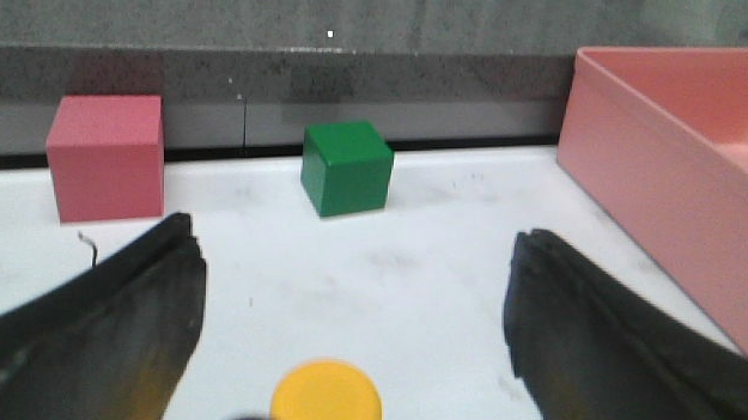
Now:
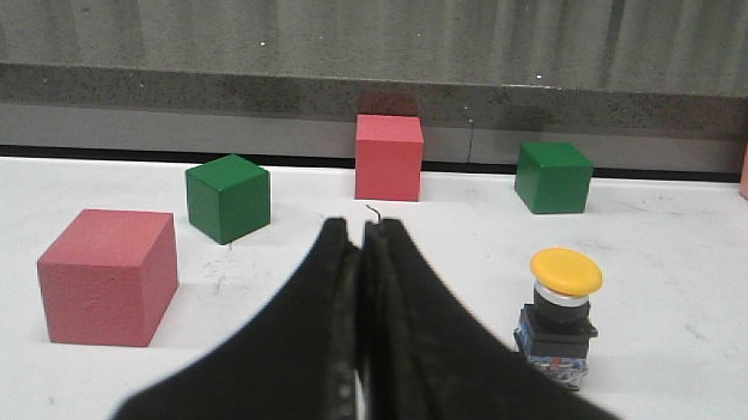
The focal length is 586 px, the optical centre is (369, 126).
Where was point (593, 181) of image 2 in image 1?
[397, 160]
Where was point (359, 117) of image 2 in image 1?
[64, 102]
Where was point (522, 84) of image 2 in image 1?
[306, 46]
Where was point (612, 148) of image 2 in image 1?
[419, 119]
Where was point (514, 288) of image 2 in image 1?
[281, 353]
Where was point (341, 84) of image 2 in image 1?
[32, 51]
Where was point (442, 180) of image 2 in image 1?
[203, 177]
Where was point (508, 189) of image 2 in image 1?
[292, 183]
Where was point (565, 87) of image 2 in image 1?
[361, 48]
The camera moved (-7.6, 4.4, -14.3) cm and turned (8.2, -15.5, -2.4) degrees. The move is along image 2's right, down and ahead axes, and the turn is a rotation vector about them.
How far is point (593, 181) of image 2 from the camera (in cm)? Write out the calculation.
Same point in image 1: (397, 160)
Lens distortion: small
Corrected for the turn = (397, 160) rotated by (-8.2, 15.5, 2.4) degrees = (561, 255)
Parallax in y = 255 − 181 = 74 px
Pixels from centre = 255 − 126 = 129 px
Depth = (focal length × move down − pixels from centre × move ahead) ÷ parallax = (586 × 4.4 − 129 × (-14.3)) ÷ 74 = (2578.4 − (-1844.7)) ÷ 74 = 4423.1 ÷ 74 = 59.8 cm
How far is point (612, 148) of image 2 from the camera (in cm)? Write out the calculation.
Same point in image 1: (419, 119)
Lens distortion: small
Corrected for the turn = (419, 119) rotated by (-8.2, 15.5, 2.4) degrees = (587, 212)
Parallax in y = 212 − 148 = 64 px
Pixels from centre = 212 − 126 = 86 px
Depth = (focal length × move down − pixels from centre × move ahead) ÷ parallax = (586 × 4.4 − 86 × (-14.3)) ÷ 64 = (2578.4 − (-1229.8)) ÷ 64 = 3808.2 ÷ 64 = 59.5 cm
